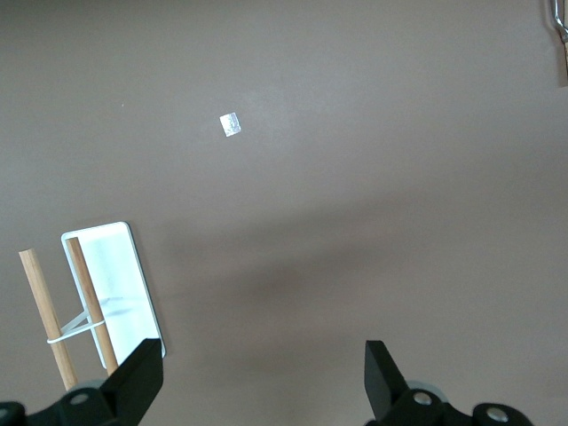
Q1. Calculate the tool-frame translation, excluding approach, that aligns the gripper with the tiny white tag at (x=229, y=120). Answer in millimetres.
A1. left: 75 millimetres, then up: 174 millimetres

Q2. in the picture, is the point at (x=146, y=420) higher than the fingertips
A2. no

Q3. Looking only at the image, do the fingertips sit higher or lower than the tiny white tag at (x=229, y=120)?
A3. lower

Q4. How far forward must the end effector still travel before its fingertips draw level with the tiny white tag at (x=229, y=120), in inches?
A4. 14.2 inches

